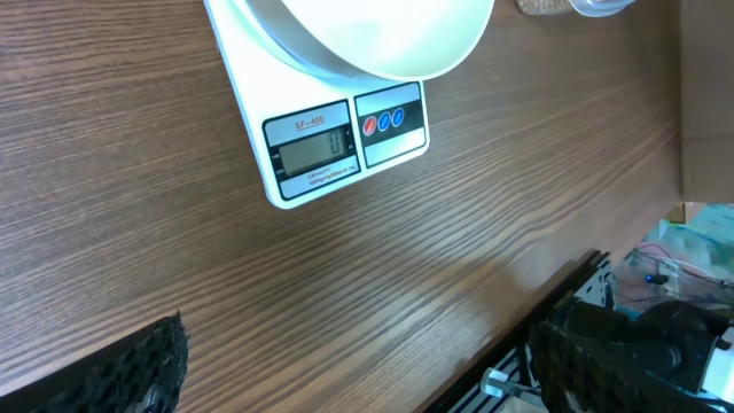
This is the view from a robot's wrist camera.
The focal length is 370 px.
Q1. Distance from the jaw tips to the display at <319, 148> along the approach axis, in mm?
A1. ~181 mm

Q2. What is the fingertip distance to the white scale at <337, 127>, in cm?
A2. ~19.4 cm

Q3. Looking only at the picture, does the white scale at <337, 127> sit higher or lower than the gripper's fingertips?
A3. higher

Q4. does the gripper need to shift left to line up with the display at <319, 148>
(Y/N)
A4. Y

